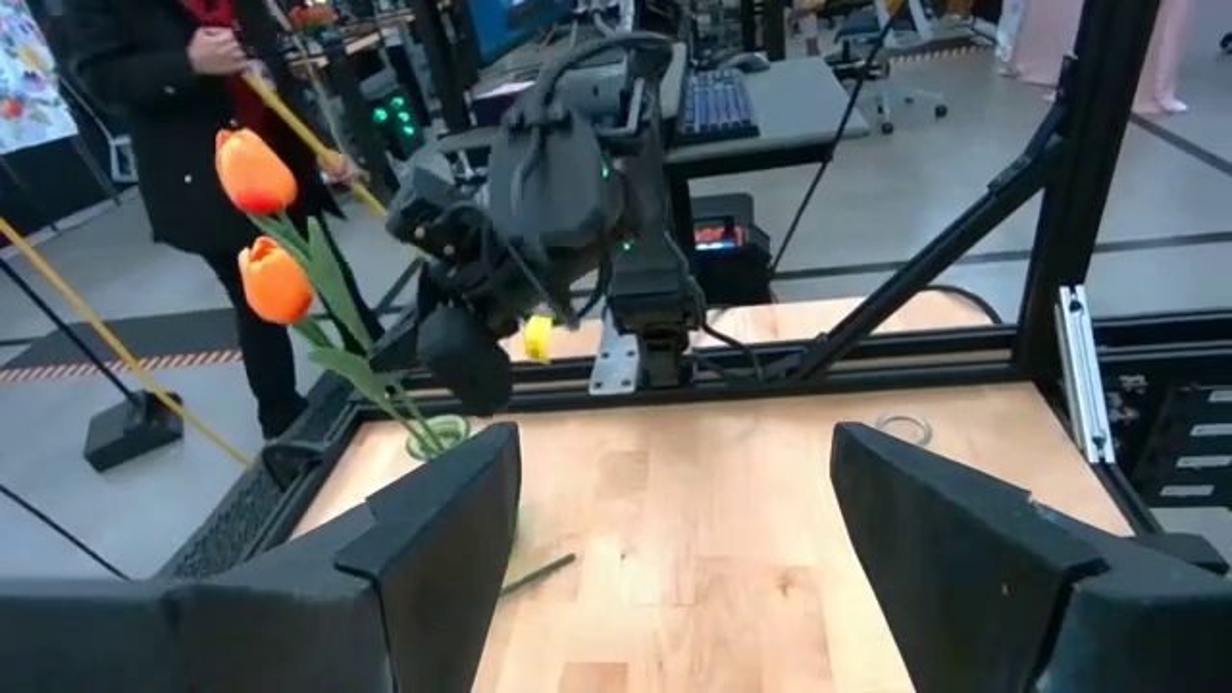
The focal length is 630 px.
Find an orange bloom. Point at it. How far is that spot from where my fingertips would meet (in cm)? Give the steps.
Where the fingertips would meet: pixel (679, 461), depth ≈ 11.0 cm
Orange bloom: pixel (255, 174), depth ≈ 33.8 cm
Ahead = object depth - fingertip depth = 33.8 - 11.0 = 22.8 cm
Right of the fingertips ≈ -21.0 cm
Down from the fingertips ≈ -11.7 cm
Total distance = sqrt(ahead^2 + right^2 + down^2) = sqrt(22.8^2 + (-21.0)^2 + (-11.7)^2) = 33.1 cm
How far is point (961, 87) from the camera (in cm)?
402.2
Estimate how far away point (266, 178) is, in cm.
34.2
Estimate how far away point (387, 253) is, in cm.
335.1
